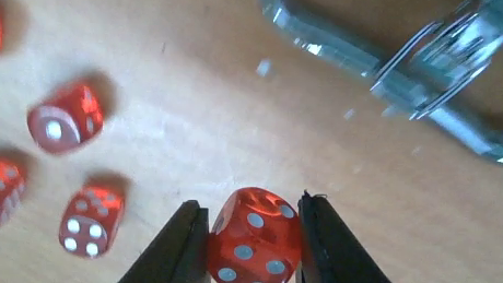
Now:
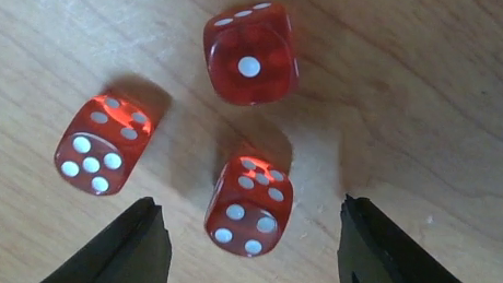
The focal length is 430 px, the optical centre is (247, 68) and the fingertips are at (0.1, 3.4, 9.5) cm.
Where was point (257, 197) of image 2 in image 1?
[90, 216]
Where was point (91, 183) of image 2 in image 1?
out of view
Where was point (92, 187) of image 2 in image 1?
out of view
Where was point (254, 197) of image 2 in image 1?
[87, 216]
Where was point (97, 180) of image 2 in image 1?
out of view
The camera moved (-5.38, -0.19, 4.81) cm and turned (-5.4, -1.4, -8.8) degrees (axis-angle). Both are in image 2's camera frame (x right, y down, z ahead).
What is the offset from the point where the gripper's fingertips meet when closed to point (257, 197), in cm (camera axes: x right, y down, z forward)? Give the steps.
Match in image 1: (90, 216)
Lens distortion: small
Without the rotation = (90, 216) rotated by (5.4, 1.4, 8.8) degrees = (88, 147)
Parallax in x = 88 − 257 = -169 px
Pixels from centre = 88 − 247 = -159 px
Depth = (focal length × move right − pixels from centre × move ahead) / parallax = (430 × (-5.38) − (-159) × 4.81) / (-169) = (-2313.4 − (-764.79)) / (-169) = -1548.61 / (-169) = 9.2 cm
Right of the camera = (x − centre x) × depth / focal length = (257 − 247) × 9.2 / 430 = 0.2 cm
Down from the camera = (y − centre y) × depth / focal length = (197 − 68) × 9.2 / 430 = 2.8 cm
From the fingertips = (right, down, depth) − fingertips = (0.2, 2.8, 9.2) − (0.1, 3.4, 9.5) = (0.1, -0.6, -0.3) cm
Would the fingertips close on that exact spot? yes
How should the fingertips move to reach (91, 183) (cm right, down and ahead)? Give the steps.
Match in image 1: out of view, so can't triangulate
Depth by eye ≈ 8.9 cm
Right of the camera = (x − centre x) × depth / focal length = (91 − 247) × 8.9 / 430 = -3.2 cm
Down from the camera = (y − centre y) × depth / focal length = (183 − 68) × 8.9 / 430 = 2.4 cm
From the fingertips = (right, down, depth) − fingertips = (-3.2, 2.4, 8.9) − (0.1, 3.4, 9.5) = (-3.3, -1.0, -0.6) cm
Would the fingertips close on that exact spot? maybe
